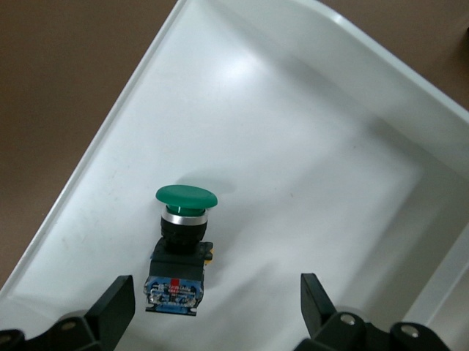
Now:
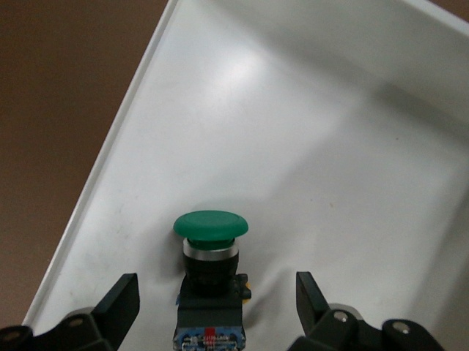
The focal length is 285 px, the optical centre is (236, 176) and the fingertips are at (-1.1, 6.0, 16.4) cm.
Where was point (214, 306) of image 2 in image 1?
[181, 262]
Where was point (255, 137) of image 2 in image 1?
[235, 129]
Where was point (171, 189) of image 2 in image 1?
[158, 163]
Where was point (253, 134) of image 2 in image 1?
[233, 127]
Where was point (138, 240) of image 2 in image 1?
[125, 202]
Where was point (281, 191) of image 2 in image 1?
[251, 178]
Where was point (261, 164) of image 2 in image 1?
[237, 153]
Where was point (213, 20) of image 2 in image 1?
[213, 25]
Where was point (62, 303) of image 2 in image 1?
[55, 247]
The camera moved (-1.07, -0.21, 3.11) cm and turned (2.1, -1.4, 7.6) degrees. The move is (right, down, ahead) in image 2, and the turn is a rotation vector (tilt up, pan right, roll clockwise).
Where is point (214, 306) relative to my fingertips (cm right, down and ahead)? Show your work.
Match in image 1: (181, 262)
Lens distortion: small
Without the rotation = (181, 262) rotated by (-2.1, 1.4, -7.6) degrees = (200, 279)
Disparity in y = 279 - 306 = -27 px
Pixels from centre = 279 - 176 = 103 px
Depth = (focal length * move down - pixels from centre * move ahead) / disparity = (285 * (-0.21) - 103 * 3.11) / (-27) = (-59.85 - 320.33) / (-27) = -380.18 / (-27) = 14.1 cm
Right of the camera = (x - centre x) * depth / focal length = (214 - 236) * 14.1 / 285 = -1.1 cm
Down from the camera = (y - centre y) * depth / focal length = (306 - 176) * 14.1 / 285 = 6.4 cm
Offset = (right, down, depth) - fingertips = (-1.1, 6.4, 14.1) - (-1.1, 6.0, 16.4) = (0.0, 0.4, -2.3) cm
Between the fingers? yes
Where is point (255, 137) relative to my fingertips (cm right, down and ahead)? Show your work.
Match in image 1: (235, 129)
Lens distortion: small
Without the rotation = (235, 129) rotated by (-2.1, 1.4, -7.6) degrees = (236, 140)
Disparity in x = 236 - 255 = -19 px
Pixels from centre = 236 - 236 = 0 px
Depth = (focal length * move right - pixels from centre * move ahead) / disparity = (285 * (-1.07) - 0 * 3.11) / (-19) = (-304.95 - 0) / (-19) = -304.95 / (-19) = 16.1 cm
Right of the camera = (x - centre x) * depth / focal length = (255 - 236) * 16.1 / 285 = 1.1 cm
Down from the camera = (y - centre y) * depth / focal length = (137 - 176) * 16.1 / 285 = -2.2 cm
Offset = (right, down, depth) - fingertips = (1.1, -2.2, 16.1) - (-1.1, 6.0, 16.4) = (2.2, -8.2, -0.3) cm
Between the fingers? no
